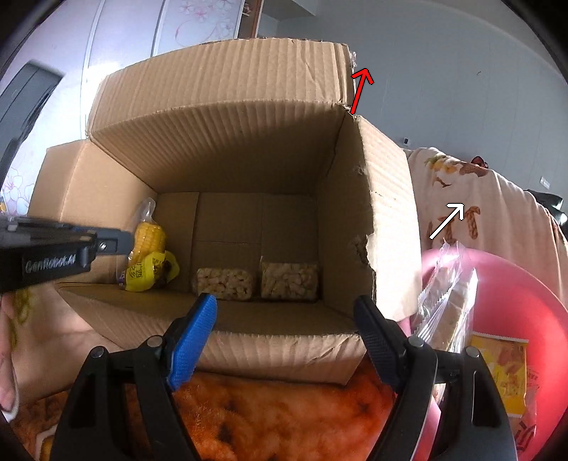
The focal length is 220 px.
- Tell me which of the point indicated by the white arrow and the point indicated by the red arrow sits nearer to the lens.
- the point indicated by the white arrow
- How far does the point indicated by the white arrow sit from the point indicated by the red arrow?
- 2441 mm
